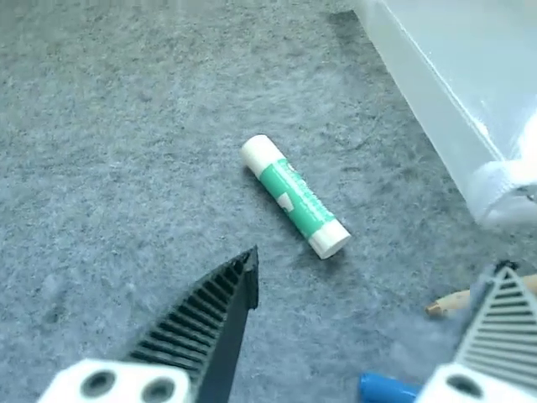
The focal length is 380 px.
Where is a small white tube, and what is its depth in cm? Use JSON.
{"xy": [315, 222], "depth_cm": 19.8}
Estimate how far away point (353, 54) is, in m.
0.27
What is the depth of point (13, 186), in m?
0.24
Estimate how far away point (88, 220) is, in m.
0.23
